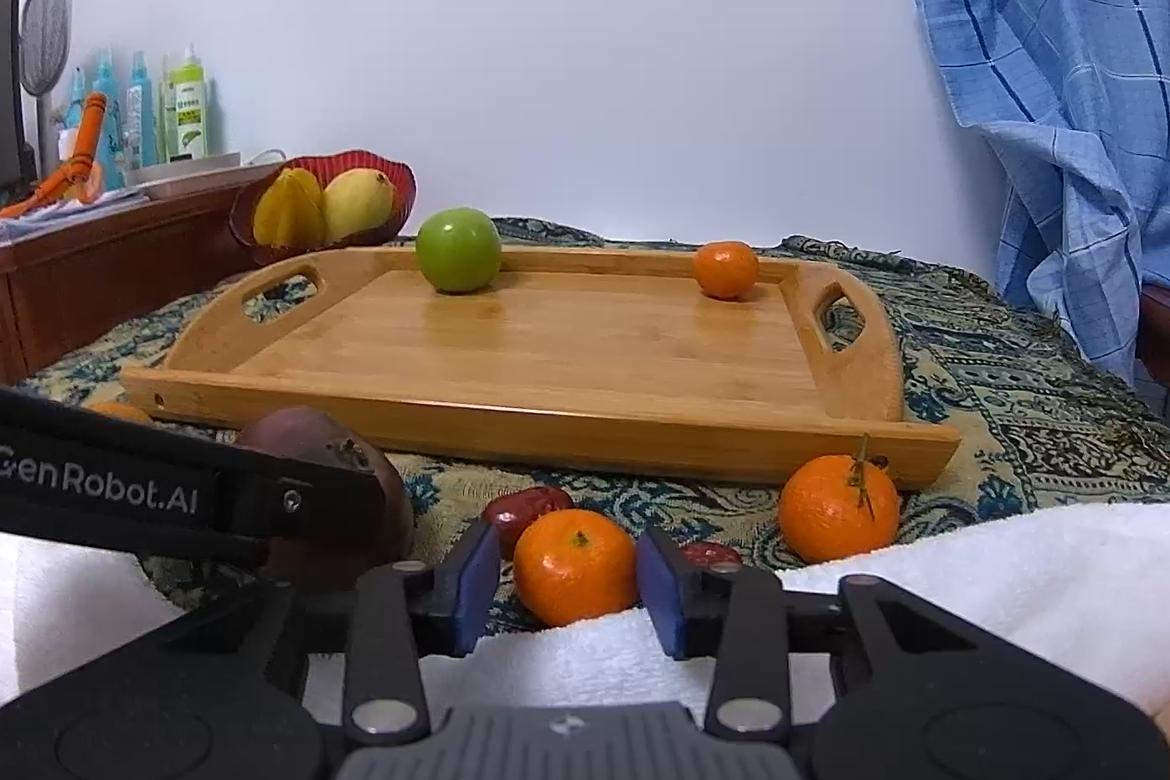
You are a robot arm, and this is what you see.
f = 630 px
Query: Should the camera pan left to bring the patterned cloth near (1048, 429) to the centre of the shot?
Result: no
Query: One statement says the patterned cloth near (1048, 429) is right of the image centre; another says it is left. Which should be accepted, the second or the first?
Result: the first
